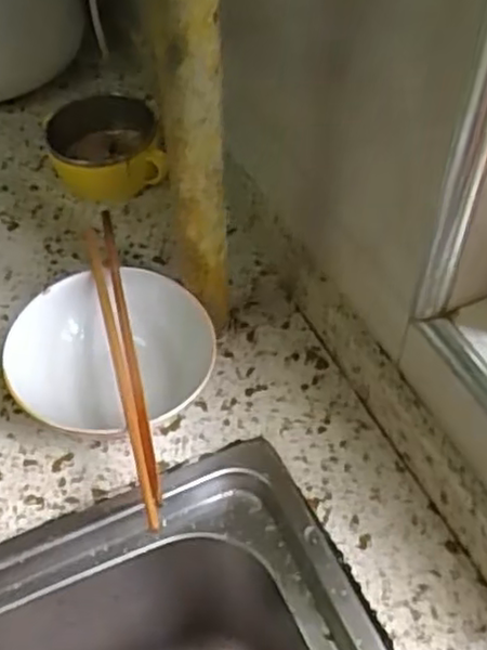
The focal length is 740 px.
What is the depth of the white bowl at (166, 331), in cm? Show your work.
Endpoints: (2, 351), (216, 351)
Physical span ≈ 14.7 cm
Span in pixels = 216 − 2 = 214 px
Distance from the camera = focal length × physical span ÷ span in pixels = 740 × 14.7 ÷ 214 = 50.8 cm
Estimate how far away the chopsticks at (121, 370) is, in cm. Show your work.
Endpoints: (97, 232), (158, 531)
Physical span ≈ 19.5 cm
Span in pixels = √((158 − 97)² + (531 − 232)²) = 305 px
Distance from the camera = focal length × physical span ÷ span in pixels = 740 × 19.5 ÷ 305 = 47.3 cm
